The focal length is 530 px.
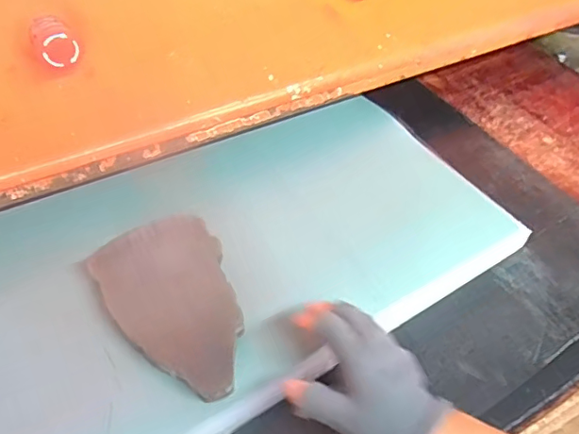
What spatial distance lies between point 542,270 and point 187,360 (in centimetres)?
40.2

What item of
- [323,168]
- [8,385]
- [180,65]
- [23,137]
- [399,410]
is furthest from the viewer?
[323,168]

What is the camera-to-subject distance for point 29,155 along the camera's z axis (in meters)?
0.512

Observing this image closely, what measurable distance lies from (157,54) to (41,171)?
0.165m

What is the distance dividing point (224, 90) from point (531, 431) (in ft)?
1.474

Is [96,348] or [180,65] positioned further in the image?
[180,65]

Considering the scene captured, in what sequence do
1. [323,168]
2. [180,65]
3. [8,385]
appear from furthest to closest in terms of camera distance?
[323,168] → [180,65] → [8,385]

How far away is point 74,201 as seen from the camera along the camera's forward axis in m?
0.626

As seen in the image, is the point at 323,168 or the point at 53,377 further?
the point at 323,168

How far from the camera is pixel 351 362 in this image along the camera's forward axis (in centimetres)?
39.6

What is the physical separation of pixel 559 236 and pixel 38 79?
583 mm

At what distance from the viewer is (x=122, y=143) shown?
557 mm

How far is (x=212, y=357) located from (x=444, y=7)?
0.525 meters

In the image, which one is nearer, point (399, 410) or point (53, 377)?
point (399, 410)

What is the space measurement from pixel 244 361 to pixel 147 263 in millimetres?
132

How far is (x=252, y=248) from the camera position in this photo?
0.606 metres

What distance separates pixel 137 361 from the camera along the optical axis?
47.3 centimetres

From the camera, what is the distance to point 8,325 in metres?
0.493

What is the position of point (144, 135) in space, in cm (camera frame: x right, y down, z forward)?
(-15.4, -8.7, 56.4)

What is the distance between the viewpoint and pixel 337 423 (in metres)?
0.380

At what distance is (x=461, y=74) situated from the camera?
0.865 metres

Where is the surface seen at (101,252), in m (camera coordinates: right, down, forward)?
(-0.182, 0.034, 0.514)

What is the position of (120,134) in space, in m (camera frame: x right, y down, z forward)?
(-0.176, -0.086, 0.551)
